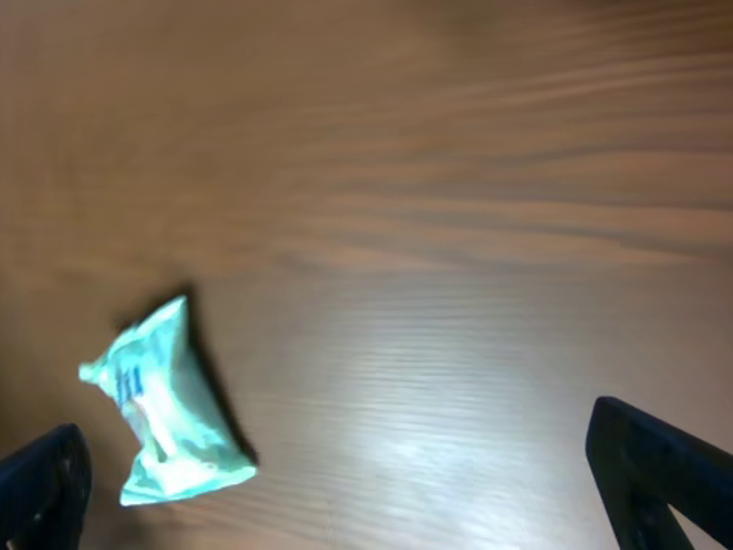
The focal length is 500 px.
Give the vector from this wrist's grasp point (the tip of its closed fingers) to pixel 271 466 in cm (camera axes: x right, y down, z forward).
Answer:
(-5.3, 8.9, 22.1)

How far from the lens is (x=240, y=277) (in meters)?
0.29

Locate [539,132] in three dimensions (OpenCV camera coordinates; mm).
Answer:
(81, -68, 241)

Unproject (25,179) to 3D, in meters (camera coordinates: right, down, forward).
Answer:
(-0.237, -0.066, 0.322)

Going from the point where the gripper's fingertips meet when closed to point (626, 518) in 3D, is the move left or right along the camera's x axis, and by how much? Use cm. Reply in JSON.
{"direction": "right", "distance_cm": 5.2}

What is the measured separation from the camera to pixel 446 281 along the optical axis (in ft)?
0.87

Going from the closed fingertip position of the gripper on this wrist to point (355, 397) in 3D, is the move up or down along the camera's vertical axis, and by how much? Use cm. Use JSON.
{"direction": "down", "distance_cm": 3.8}

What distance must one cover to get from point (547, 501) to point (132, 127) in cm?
32.3

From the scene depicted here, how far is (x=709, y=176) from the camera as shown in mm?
229

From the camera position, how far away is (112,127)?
29.7cm

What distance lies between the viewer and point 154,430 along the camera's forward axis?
0.920 ft

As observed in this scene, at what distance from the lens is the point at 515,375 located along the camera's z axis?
266 millimetres

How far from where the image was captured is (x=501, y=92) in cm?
24.2

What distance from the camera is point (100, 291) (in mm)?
323

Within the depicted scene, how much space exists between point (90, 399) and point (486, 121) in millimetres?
322

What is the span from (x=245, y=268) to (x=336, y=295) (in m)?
0.06

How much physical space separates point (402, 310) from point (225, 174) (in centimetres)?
12.9

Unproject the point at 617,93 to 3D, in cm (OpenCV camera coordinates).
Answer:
(11.2, -8.1, 23.1)

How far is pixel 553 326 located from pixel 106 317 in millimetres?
281

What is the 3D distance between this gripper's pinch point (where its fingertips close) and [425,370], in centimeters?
18.9

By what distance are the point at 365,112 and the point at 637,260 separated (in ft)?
0.49

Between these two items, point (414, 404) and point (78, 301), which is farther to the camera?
point (78, 301)

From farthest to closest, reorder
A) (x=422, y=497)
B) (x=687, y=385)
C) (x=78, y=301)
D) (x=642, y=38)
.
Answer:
1. (x=78, y=301)
2. (x=422, y=497)
3. (x=687, y=385)
4. (x=642, y=38)

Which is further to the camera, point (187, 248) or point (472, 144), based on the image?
point (187, 248)

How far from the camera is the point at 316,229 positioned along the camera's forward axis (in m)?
0.28

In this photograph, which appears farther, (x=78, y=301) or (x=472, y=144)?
(x=78, y=301)

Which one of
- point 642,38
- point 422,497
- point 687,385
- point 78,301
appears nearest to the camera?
point 642,38
